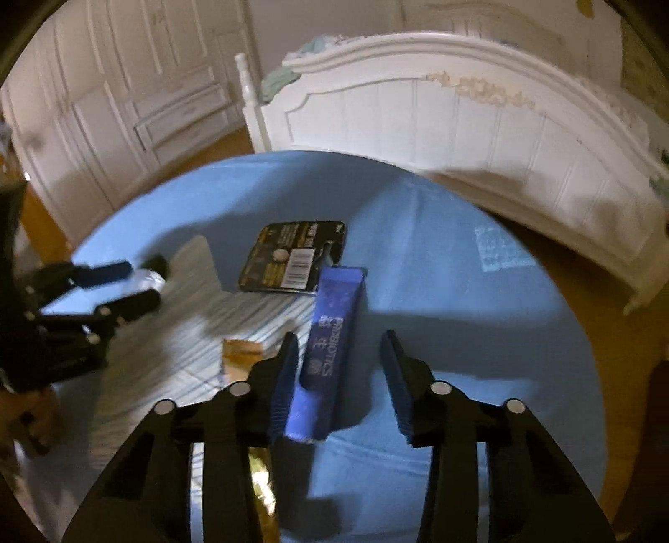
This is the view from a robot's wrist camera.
Query: What's the depth of point (448, 409) in this frame? Round it.
Result: 6 centimetres
Query: What's the z-distance of the blue sachet at (328, 355) from the camera? Round it.
Result: 12 centimetres
Query: How far off is point (514, 274) from whoever took this picture? Round it.
Result: 13 centimetres
Query: quick q: the black card package at (293, 261) farther from cam than the crinkly gold wrapper at (243, 349)?
Result: yes
